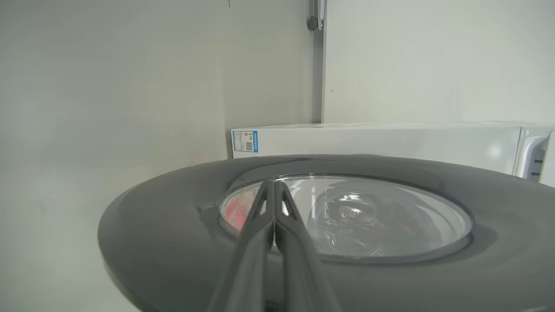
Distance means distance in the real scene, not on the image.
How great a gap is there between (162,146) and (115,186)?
0.135m

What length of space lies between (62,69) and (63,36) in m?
0.063

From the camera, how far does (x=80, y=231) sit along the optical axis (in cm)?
38.4

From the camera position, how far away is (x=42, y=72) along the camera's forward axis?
0.343 metres

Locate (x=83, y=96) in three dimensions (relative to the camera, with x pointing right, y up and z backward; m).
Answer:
(-0.374, 0.109, -0.393)

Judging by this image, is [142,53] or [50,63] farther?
[142,53]

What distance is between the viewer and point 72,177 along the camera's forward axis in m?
0.376

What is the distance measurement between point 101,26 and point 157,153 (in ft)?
0.950

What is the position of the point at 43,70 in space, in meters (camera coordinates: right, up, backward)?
(-0.407, 0.143, -0.344)

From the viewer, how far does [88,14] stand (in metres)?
0.397

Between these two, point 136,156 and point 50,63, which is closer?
point 50,63

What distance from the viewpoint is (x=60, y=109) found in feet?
1.198

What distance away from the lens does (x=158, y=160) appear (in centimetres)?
51.3

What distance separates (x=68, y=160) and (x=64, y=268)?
19.6 cm

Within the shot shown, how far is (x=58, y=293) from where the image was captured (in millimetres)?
351

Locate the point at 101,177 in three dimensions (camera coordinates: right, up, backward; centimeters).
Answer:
(-35.2, -4.9, -41.5)

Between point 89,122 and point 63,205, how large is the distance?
15.9cm

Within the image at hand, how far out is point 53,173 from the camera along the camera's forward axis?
0.354 m

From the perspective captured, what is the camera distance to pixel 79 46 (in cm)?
38.7

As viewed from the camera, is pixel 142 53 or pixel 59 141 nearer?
pixel 59 141

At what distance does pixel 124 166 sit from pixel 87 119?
0.114 meters
